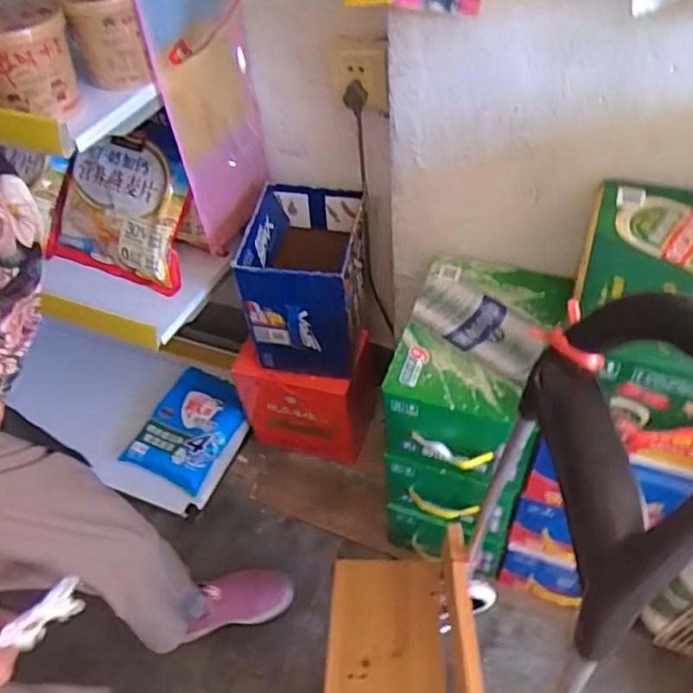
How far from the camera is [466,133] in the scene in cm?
81.1

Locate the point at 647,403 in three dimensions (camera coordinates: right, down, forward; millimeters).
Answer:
(314, 60, 633)

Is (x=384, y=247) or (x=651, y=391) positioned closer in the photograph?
(x=651, y=391)

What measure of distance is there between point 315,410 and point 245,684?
505mm

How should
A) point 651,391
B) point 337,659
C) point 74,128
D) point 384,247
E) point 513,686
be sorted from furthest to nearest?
point 384,247, point 513,686, point 337,659, point 74,128, point 651,391

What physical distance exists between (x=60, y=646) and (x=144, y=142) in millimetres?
898

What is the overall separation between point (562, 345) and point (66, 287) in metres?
0.974

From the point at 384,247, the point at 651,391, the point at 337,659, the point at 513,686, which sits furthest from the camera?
the point at 384,247

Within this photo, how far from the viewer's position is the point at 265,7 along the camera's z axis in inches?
35.56

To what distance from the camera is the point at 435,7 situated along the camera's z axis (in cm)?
71.3

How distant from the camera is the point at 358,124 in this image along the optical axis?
0.955 metres

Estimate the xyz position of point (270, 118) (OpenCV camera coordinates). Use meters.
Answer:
(-0.135, -0.401, 1.067)

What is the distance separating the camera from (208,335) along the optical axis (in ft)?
5.261

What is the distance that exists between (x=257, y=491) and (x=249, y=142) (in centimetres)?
72.3

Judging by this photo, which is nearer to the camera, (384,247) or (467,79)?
(467,79)

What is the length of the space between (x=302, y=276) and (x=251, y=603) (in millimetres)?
615

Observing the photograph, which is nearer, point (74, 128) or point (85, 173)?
point (74, 128)

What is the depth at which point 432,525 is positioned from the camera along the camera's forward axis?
110.1 cm

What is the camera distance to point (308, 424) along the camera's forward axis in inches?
49.41

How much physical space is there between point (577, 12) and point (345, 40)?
1.288 ft

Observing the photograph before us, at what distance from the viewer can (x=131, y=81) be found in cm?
83.2

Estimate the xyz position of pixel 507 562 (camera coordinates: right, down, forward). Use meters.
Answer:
(0.281, 0.376, 1.058)

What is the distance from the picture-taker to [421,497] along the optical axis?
1003 mm
